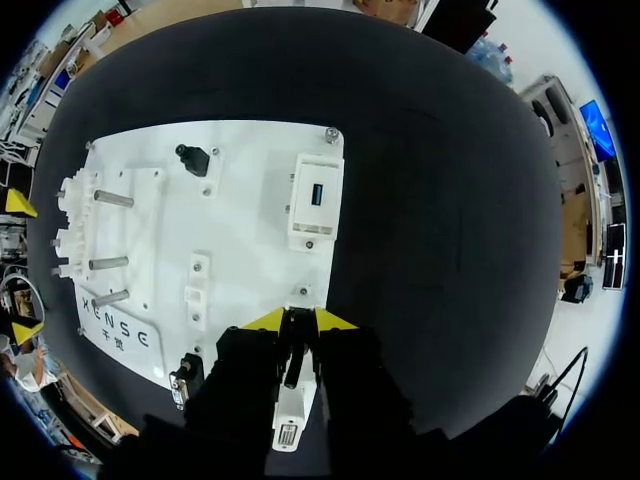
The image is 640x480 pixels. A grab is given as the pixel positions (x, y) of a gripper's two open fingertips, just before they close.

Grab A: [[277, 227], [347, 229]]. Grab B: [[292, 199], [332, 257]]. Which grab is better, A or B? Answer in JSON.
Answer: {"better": "A", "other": "finger_hits_object"}

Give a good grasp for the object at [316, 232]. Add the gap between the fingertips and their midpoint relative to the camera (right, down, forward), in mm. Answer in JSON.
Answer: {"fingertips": [[275, 196], [354, 202]], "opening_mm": 52, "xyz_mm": [4, -23, 136]}

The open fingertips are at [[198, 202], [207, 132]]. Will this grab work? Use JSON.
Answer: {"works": true}

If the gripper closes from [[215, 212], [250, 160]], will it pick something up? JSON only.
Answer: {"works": false, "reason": "misses"}

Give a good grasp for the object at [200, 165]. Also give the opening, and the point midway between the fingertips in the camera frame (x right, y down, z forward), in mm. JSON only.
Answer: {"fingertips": [[187, 190], [220, 142]], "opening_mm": 40, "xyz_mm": [-72, -47, 126]}

